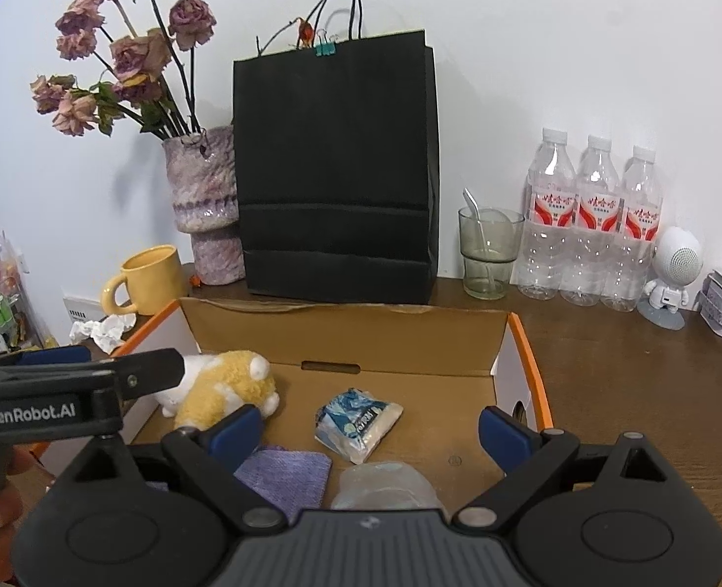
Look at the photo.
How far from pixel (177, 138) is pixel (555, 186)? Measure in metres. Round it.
0.51 metres
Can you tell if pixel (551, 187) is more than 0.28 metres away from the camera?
yes
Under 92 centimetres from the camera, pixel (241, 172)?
yes
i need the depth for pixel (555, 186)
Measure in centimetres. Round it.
39 centimetres
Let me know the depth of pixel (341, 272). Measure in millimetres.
467 millimetres
